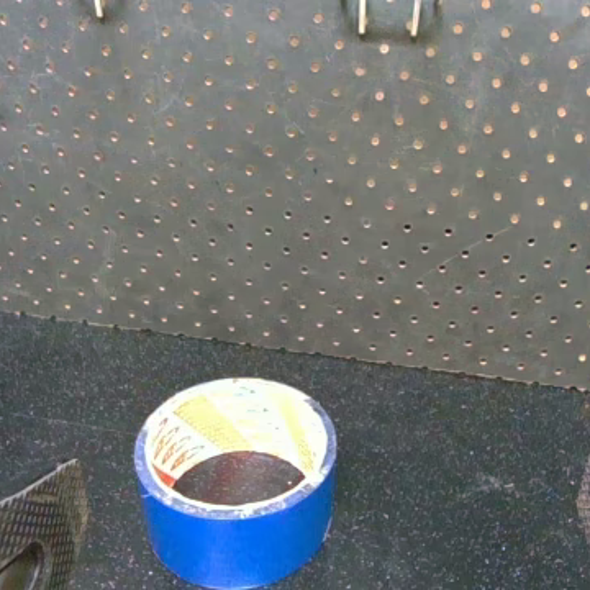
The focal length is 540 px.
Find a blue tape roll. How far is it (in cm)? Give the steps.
Position in the image: (226, 546)
Opposite edges: (140, 483), (333, 483)
Size in pixels = 333 - 140 = 193 px
Actual size ≈ 8.1 cm
Depth = focal length * actual size / size in pixels = 540 * 8.1 / 193 = 22.7 cm
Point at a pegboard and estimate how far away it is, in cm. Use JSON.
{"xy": [528, 195], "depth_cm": 32.3}
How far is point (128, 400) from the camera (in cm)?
33.1
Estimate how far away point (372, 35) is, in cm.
30.0
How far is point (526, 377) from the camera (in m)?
0.38
